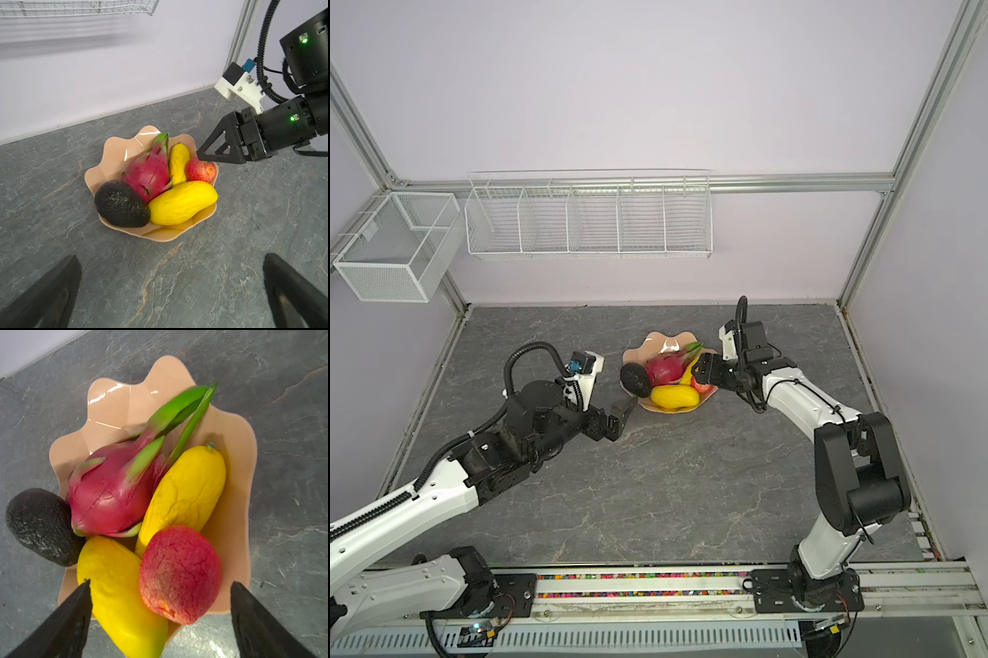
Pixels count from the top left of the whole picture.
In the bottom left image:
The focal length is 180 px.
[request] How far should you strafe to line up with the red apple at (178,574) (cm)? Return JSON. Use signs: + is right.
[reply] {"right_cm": 1.2}
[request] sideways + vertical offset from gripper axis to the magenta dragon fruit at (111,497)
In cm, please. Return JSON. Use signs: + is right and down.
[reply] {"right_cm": -4.0, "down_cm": -1.0}
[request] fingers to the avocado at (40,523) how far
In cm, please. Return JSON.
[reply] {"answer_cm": 14.9}
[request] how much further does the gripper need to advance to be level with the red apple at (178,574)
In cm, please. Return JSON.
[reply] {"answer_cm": 1.4}
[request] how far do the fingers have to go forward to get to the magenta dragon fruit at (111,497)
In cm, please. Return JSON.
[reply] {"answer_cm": 7.5}
